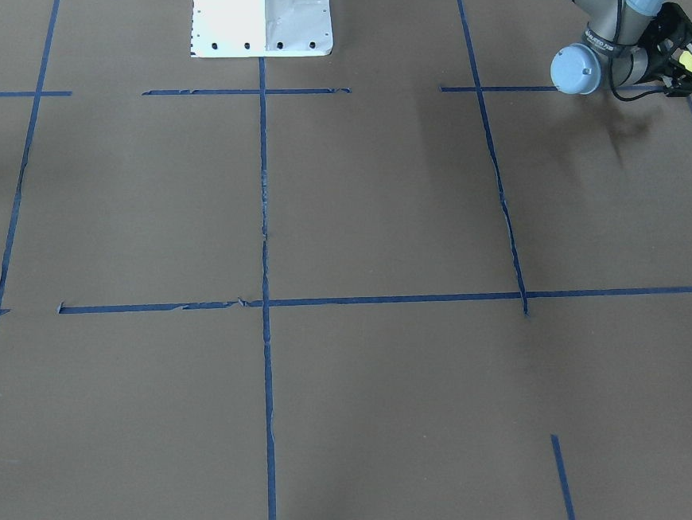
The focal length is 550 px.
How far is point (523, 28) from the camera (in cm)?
108.5
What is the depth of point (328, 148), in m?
0.95
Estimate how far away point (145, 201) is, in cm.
89.8
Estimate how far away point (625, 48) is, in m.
0.81
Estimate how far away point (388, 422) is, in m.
0.78
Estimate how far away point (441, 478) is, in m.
0.75
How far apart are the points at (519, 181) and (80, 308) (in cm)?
73.9
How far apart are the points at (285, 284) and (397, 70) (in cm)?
47.0
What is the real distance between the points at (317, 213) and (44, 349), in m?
0.46
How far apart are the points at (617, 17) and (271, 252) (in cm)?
60.6
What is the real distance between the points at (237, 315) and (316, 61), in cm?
50.3
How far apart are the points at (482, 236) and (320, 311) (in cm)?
29.5
